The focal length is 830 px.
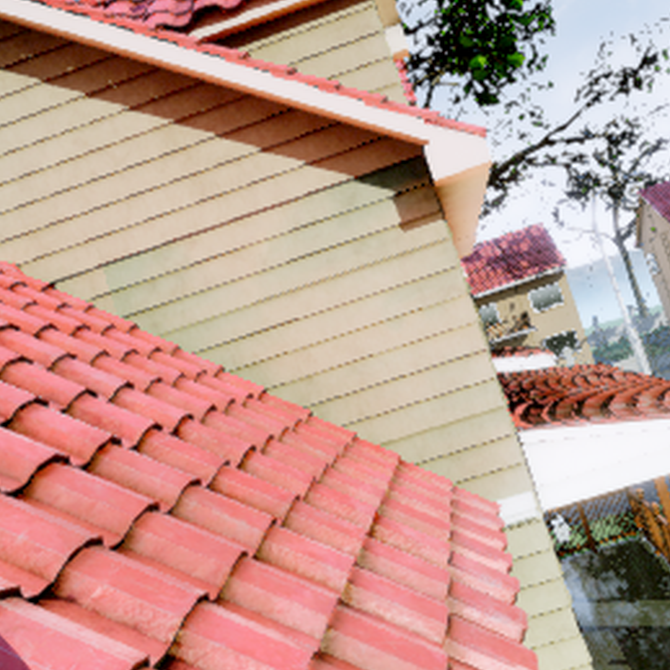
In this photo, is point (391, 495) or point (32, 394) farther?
point (391, 495)

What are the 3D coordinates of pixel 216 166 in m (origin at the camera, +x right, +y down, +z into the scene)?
(-1.04, -1.49, 7.32)

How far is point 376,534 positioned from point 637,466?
3.17 m

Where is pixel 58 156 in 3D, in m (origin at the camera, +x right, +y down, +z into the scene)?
(-2.47, -1.61, 7.52)

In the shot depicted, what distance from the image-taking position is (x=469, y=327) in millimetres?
7011

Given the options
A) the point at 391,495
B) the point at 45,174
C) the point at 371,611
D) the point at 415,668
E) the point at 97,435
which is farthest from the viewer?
the point at 45,174

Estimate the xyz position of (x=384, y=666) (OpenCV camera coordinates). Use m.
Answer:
(0.19, 1.21, 3.05)

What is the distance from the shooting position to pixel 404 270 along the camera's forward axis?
7.08m

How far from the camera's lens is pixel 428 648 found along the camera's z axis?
3.21 meters

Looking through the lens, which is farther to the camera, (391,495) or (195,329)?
(195,329)

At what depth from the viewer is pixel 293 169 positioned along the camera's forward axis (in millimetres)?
7212

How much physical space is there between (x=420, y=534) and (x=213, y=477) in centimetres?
131

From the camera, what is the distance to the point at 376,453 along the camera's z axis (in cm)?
677

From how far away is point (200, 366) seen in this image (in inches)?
275

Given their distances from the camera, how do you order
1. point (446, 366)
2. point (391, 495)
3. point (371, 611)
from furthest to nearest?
point (446, 366)
point (391, 495)
point (371, 611)

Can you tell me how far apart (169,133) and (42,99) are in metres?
1.22

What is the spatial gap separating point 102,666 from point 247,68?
5.73 m

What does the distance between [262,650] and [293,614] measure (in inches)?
18.5

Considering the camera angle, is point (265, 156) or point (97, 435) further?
point (265, 156)

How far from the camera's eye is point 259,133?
7245 millimetres

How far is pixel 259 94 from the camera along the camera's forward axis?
714 cm

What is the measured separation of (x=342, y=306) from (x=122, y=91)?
9.04ft

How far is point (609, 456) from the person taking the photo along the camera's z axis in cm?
689
